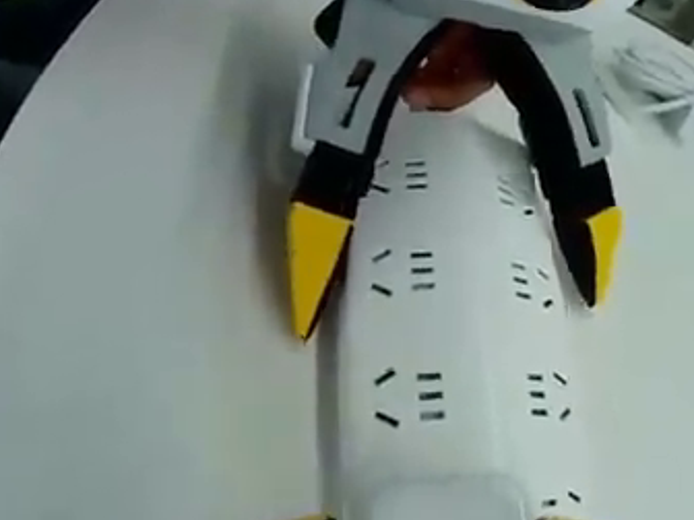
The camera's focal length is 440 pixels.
Say the depth of the surface at (x=306, y=238).
(A) 0.261 meters
(B) 0.151 meters
Answer: (B) 0.151 meters
quick check: the surface at (x=195, y=172) or the surface at (x=240, y=514) closer to cam?
(A) the surface at (x=195, y=172)
(B) the surface at (x=240, y=514)
Answer: (B) the surface at (x=240, y=514)
How much distance separates the camera from the surface at (x=602, y=322)?
(A) 0.191 meters
(B) 0.370 meters
Answer: (A) 0.191 meters
What's the straight distance from the surface at (x=602, y=322) over to the surface at (x=238, y=79)?
(A) 0.472 meters
(B) 0.915 meters
(C) 0.243 meters
Answer: (C) 0.243 meters
Work out how far the surface at (x=238, y=79) is from the camera's viewpoint.
(A) 0.492 meters
(B) 1.010 meters
(C) 2.073 meters
(D) 0.240 meters
Answer: (D) 0.240 meters
How far are the surface at (x=240, y=514) and the surface at (x=633, y=124) from each other?
(A) 0.245 meters
(B) 0.379 meters
Answer: (B) 0.379 meters
Estimate the true distance between the surface at (x=306, y=238) and the surface at (x=195, y=172).
(A) 0.087 meters
(B) 0.055 meters
(C) 0.035 meters
(D) 0.022 meters
Answer: (A) 0.087 meters
